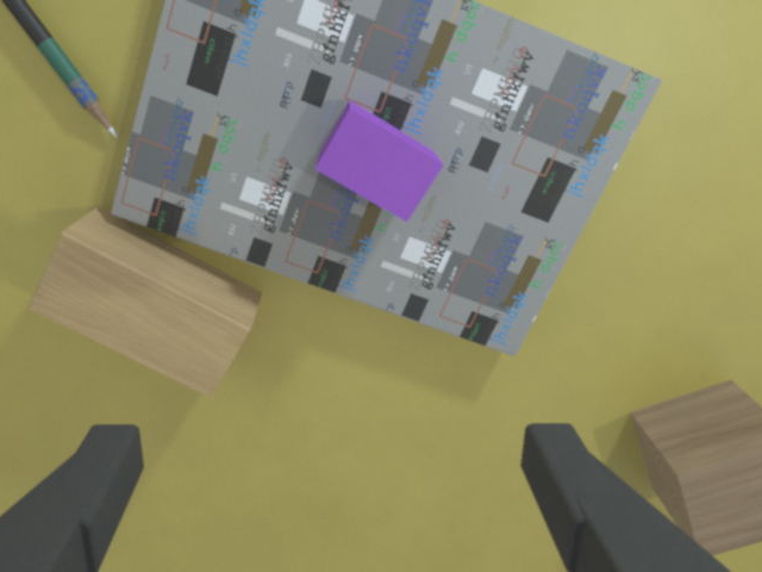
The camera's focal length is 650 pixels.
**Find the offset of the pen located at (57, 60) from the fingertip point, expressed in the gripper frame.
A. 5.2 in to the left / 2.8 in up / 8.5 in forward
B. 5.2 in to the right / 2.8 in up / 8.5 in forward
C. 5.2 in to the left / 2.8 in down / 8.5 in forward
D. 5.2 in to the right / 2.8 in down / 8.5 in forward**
A

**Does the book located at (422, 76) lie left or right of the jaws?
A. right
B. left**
A

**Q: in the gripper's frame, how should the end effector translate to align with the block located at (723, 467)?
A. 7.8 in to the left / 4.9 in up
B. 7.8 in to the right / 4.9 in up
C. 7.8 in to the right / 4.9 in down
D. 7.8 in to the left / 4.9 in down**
C

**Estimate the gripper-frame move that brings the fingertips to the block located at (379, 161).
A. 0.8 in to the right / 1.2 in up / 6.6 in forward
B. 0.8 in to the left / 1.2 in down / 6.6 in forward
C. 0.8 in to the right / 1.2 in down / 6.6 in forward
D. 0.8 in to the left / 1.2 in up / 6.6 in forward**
A

